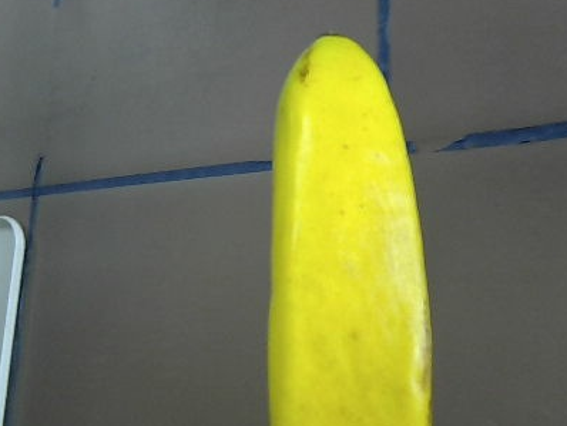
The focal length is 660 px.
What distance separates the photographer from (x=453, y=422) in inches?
15.60

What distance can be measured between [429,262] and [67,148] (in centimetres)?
41.0

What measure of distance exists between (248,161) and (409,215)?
0.396m

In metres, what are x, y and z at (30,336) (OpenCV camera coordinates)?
(-0.251, 0.123, 0.650)

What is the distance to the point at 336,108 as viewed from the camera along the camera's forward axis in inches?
5.83

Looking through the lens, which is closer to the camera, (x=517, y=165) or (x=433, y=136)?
(x=517, y=165)

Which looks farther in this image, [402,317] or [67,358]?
[67,358]

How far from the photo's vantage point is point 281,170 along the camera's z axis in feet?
0.477

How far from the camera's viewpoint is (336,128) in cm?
14.5

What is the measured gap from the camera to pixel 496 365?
38.8 centimetres

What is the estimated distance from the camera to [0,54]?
77.9 cm

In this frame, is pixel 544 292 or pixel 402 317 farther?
pixel 544 292

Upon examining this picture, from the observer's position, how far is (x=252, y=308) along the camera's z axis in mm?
499

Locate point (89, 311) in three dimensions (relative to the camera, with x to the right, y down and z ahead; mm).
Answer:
(-180, 91, 608)

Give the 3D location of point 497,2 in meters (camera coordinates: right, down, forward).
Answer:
(0.138, -0.136, 0.429)

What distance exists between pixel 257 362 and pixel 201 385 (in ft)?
0.189

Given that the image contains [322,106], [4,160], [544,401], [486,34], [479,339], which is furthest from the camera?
[4,160]

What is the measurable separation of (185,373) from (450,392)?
22.1cm

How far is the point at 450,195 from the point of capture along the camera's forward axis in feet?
1.390

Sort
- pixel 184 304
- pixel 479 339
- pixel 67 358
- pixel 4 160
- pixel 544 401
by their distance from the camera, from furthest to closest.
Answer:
pixel 4 160 > pixel 67 358 > pixel 184 304 > pixel 479 339 > pixel 544 401

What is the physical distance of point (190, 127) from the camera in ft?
1.878

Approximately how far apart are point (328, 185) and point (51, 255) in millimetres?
571

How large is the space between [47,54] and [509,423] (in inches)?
23.40
